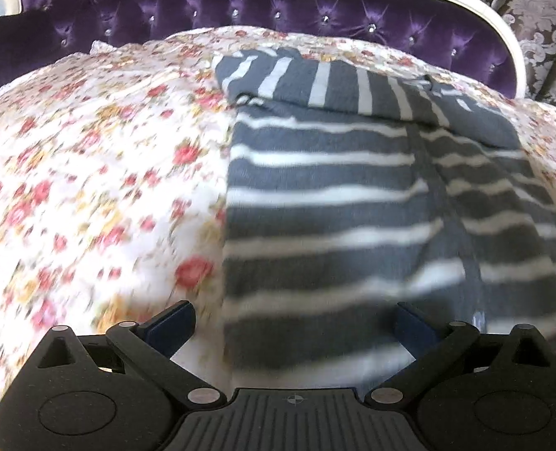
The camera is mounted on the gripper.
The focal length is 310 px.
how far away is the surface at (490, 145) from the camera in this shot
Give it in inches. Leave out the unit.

10.5

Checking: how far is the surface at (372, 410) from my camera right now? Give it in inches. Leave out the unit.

2.1

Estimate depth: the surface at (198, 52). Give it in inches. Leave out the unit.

15.8

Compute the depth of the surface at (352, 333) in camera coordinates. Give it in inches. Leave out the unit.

5.0

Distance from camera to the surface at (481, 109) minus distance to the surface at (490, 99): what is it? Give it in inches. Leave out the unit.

-3.4

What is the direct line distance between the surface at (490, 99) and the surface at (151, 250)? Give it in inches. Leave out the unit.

22.1

